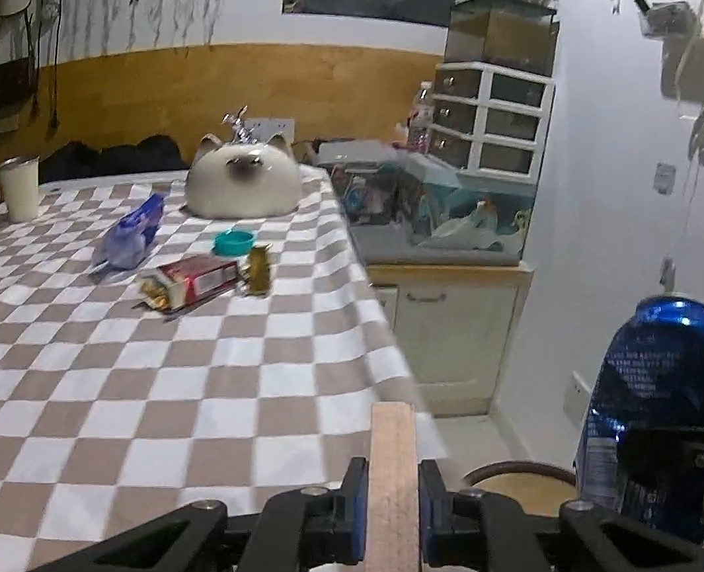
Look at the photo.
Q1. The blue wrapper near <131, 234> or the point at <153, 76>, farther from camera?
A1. The point at <153, 76>

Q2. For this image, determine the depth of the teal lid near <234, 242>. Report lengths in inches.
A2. Around 23.6 inches

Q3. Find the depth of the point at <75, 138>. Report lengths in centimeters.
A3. Around 152.8 centimeters

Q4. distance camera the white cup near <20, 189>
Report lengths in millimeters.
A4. Around 694 millimeters

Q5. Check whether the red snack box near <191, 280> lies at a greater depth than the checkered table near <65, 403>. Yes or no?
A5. Yes

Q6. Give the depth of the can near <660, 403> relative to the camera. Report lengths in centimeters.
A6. Around 16.3 centimeters

